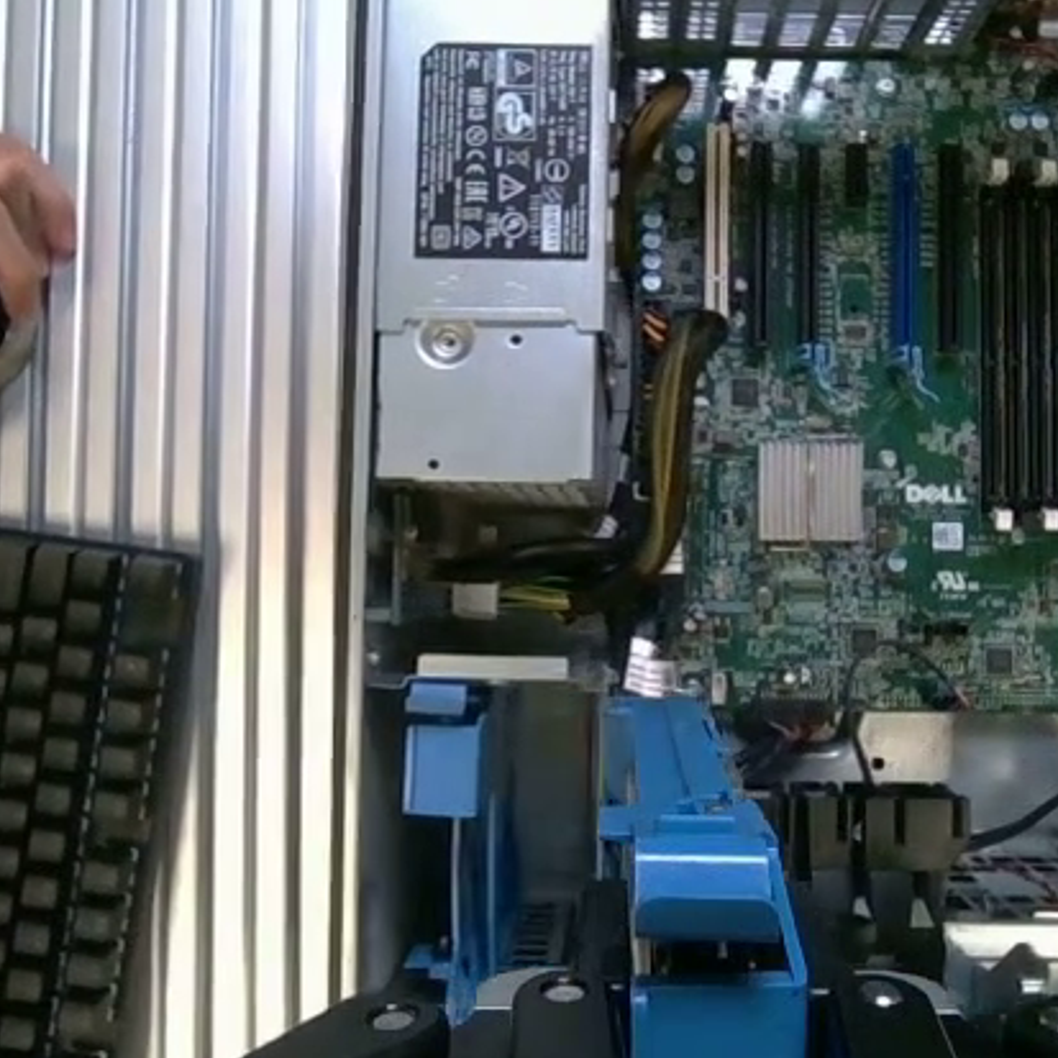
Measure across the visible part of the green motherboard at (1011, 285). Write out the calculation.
True span ≈ 28.4 cm
Edge pixels: (1011, 52), (1011, 710)
Apparent span = 710 − 52 = 658 px
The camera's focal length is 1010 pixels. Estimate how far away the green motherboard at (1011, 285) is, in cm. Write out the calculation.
Distance from the camera = focal length × true span / apparent span = 1010 × 28.4 / 658 = 43.6 cm
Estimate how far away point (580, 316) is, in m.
0.29
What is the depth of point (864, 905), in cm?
34.6
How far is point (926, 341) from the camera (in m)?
0.43
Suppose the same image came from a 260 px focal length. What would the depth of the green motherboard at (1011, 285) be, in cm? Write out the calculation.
Distance from the camera = focal length × true span / apparent span = 260 × 28.4 / 658 = 11.2 cm
